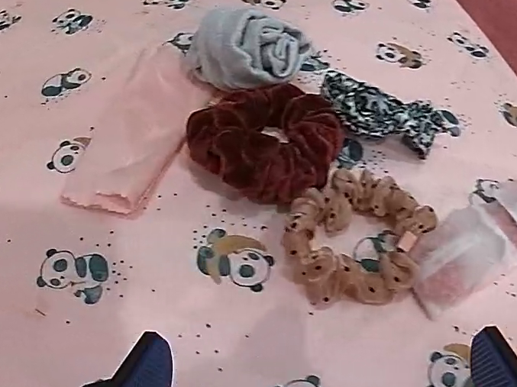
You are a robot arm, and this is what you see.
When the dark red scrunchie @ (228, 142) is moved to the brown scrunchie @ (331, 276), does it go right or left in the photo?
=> right
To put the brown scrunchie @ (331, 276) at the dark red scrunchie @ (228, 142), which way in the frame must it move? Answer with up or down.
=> up
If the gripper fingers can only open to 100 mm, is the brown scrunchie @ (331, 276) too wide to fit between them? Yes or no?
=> no
